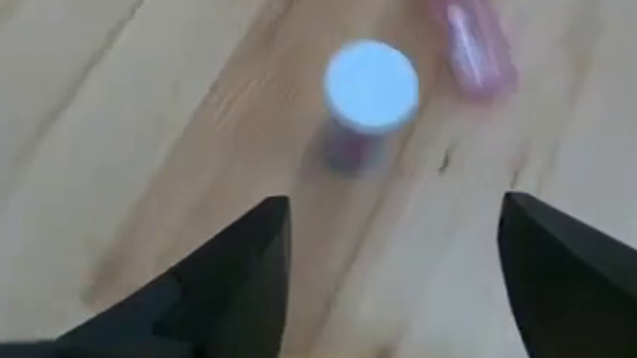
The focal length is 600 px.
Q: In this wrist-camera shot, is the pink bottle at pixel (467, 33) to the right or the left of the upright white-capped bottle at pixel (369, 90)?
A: Right.
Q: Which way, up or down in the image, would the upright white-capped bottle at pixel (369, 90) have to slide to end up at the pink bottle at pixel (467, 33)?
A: Up.
